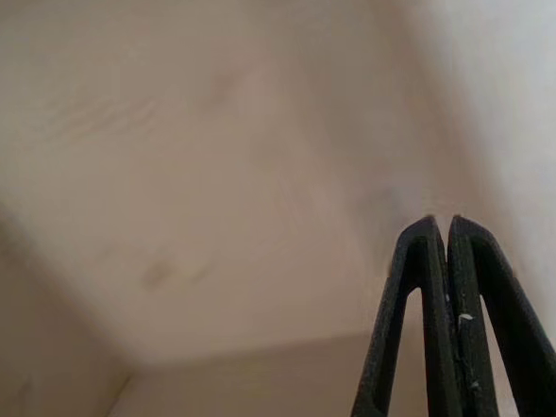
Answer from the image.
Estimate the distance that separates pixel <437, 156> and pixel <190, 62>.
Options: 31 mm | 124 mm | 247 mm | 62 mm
124 mm
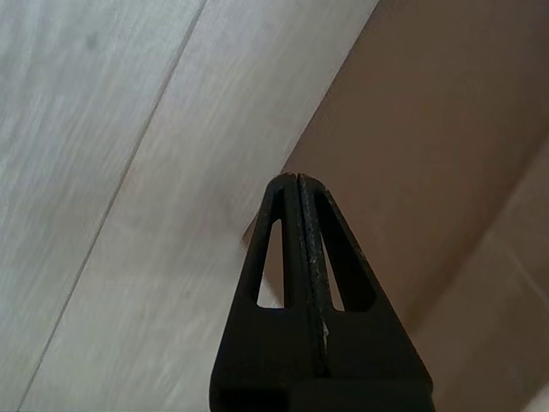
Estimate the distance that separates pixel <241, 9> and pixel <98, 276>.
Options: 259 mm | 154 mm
154 mm
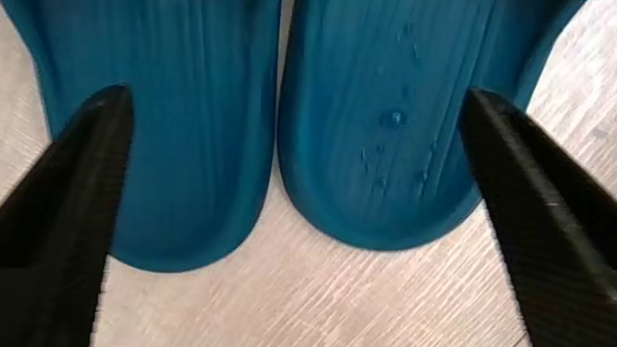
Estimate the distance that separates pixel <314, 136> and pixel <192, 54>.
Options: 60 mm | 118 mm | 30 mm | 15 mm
60 mm
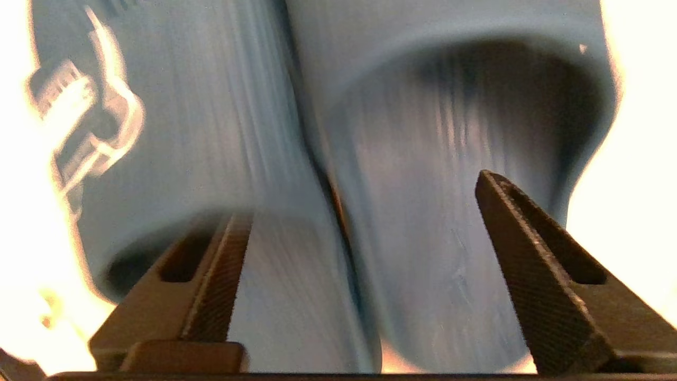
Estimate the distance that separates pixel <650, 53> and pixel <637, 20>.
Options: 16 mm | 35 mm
16 mm
